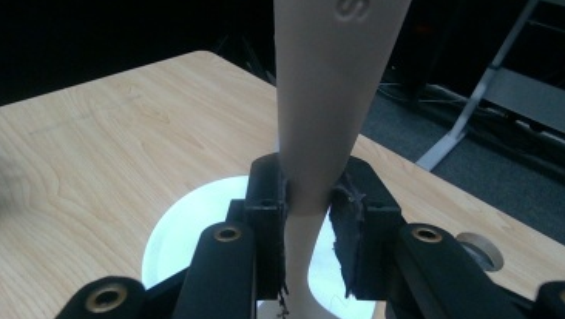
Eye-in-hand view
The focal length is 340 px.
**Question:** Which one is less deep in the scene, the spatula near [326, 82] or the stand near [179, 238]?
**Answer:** spatula

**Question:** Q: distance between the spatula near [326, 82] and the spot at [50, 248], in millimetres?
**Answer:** 327

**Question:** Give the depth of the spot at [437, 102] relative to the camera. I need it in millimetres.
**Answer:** 1849

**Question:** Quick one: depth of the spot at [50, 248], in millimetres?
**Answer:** 290

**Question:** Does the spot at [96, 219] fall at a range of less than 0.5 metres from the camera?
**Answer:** Yes

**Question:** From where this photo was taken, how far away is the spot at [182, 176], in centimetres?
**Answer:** 38.1

